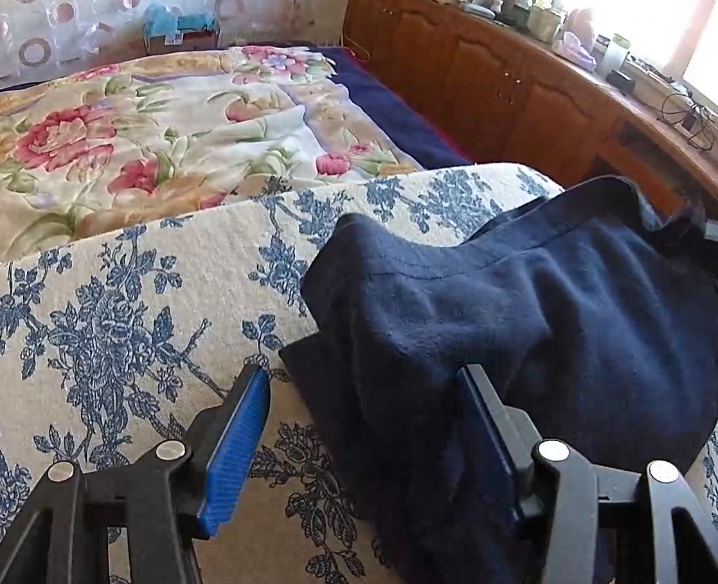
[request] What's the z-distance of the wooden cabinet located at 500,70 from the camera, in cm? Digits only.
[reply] 118.3
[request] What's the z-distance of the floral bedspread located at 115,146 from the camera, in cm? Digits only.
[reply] 61.3
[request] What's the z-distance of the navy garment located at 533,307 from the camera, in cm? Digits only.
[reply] 13.8
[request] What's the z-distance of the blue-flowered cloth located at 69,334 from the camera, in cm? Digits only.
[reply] 14.2
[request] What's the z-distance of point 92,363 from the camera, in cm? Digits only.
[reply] 13.8
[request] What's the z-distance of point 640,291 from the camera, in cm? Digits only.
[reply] 14.8
